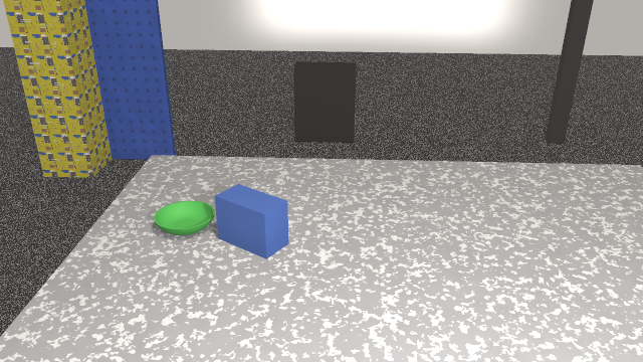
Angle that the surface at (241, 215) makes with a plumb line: 0 degrees
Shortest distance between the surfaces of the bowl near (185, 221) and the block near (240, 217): 20 millimetres
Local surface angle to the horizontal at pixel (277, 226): 90 degrees
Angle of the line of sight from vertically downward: 65 degrees
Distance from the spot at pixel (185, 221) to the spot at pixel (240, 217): 145 millimetres
